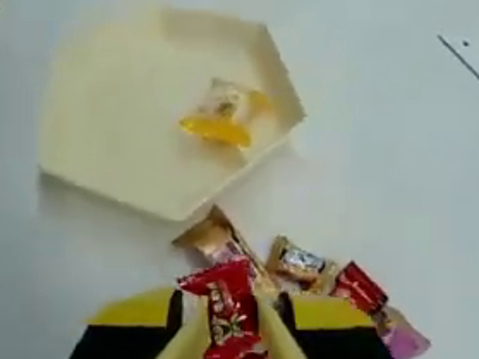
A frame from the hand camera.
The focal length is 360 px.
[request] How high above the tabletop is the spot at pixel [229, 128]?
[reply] 2.6 centimetres
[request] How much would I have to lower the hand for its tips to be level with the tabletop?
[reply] 9.5 centimetres
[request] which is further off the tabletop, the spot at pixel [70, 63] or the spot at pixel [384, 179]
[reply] the spot at pixel [70, 63]
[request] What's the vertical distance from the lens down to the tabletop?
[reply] 23.1 centimetres
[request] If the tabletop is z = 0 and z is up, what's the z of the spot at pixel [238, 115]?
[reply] 2.6 centimetres
